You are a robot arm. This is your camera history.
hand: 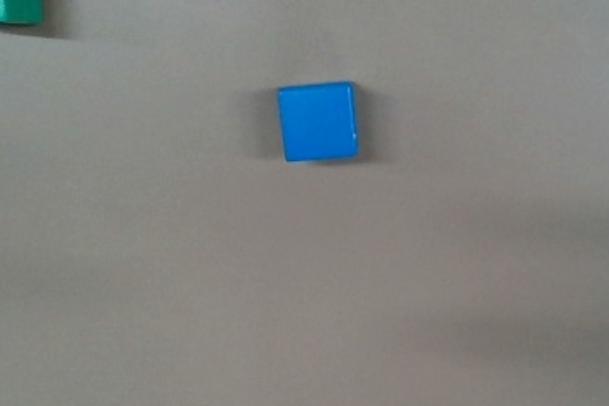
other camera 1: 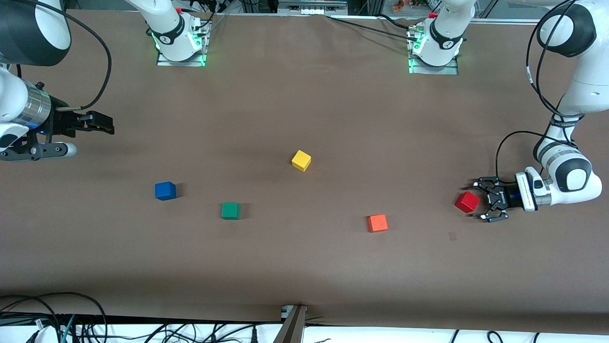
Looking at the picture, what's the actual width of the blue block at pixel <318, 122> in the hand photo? 0.053 m.
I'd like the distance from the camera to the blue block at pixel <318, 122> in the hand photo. 0.434 m.
